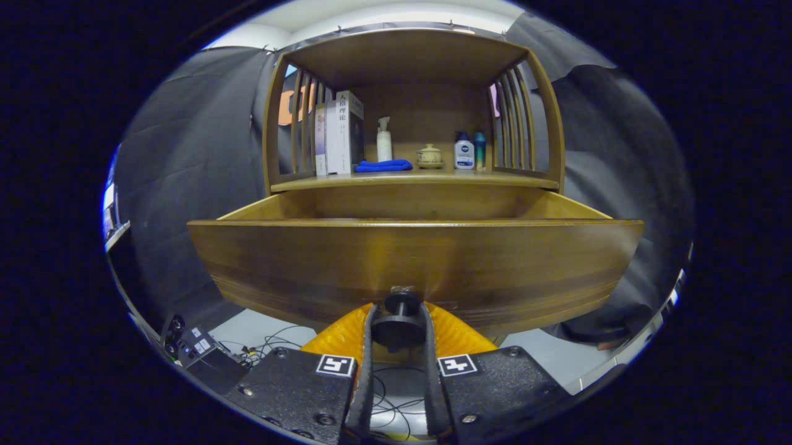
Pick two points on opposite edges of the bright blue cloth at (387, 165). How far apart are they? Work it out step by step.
Actual size ≈ 14.4 cm
Edge pixels: (356, 166), (412, 165)
Apparent size = sqrt((412 - 356)^2 + (166 - 165)^2) = 56 px
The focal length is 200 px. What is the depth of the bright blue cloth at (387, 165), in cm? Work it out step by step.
Distance from the camera = focal length * actual size / apparent size = 200 * 14.4 / 56 = 51.4 cm
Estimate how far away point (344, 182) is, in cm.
30.4
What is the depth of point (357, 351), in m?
0.078
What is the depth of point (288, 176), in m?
0.381
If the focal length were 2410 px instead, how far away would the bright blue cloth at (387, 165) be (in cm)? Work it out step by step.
Distance from the camera = focal length * actual size / apparent size = 2410 * 14.4 / 56 = 619.7 cm
